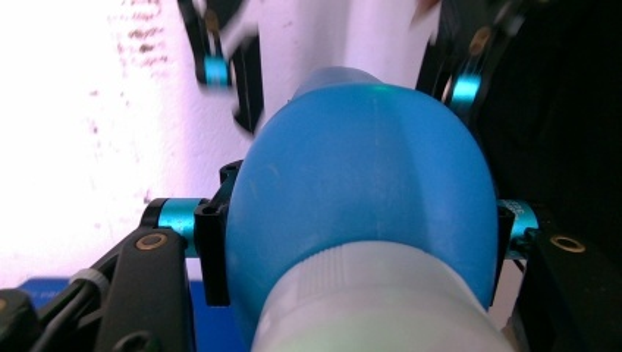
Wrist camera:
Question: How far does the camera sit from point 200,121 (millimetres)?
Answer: 278 mm.

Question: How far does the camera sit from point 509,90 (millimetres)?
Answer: 303 mm.

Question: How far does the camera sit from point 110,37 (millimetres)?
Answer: 257 mm.

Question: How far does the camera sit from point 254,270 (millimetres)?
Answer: 68 mm.

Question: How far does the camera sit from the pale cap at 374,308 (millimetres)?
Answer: 46 mm.

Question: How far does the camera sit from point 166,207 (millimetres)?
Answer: 86 mm.

